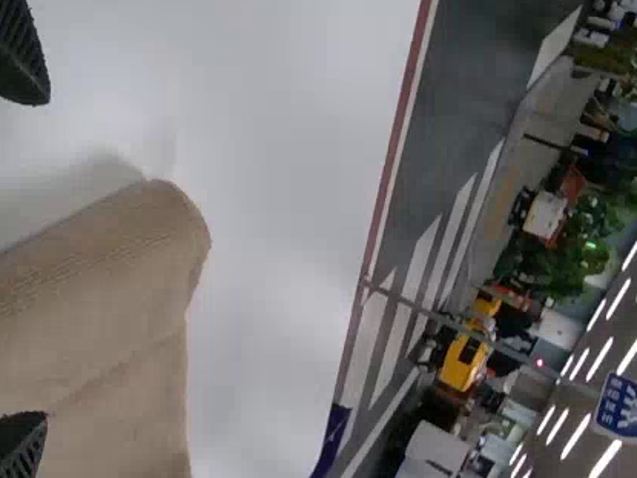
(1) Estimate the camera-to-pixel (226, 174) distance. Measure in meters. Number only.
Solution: 0.40
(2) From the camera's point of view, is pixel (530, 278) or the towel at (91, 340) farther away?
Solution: pixel (530, 278)
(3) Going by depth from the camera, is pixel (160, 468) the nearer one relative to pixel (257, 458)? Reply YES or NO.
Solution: YES
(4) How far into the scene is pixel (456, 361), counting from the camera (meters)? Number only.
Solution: 7.58
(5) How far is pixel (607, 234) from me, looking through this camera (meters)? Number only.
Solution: 9.98
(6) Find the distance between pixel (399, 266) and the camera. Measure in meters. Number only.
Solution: 4.76
